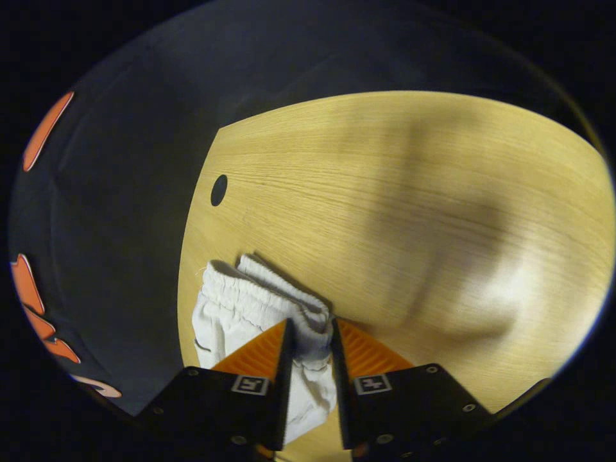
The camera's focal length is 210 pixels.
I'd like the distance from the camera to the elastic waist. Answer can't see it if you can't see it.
16.1 centimetres
